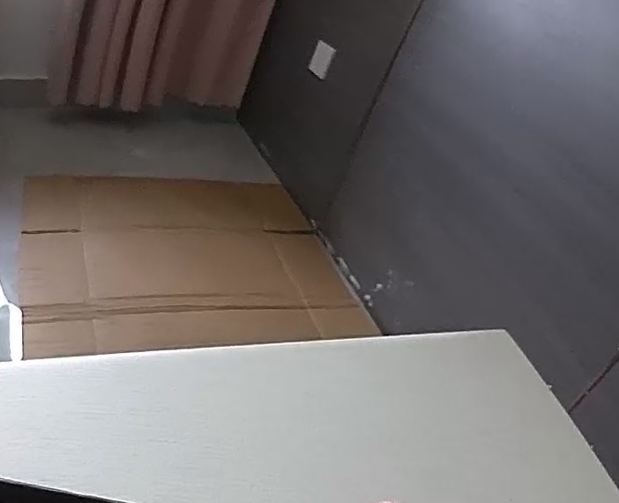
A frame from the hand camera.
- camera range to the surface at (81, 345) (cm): 82
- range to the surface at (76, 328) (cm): 85
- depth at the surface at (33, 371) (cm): 23
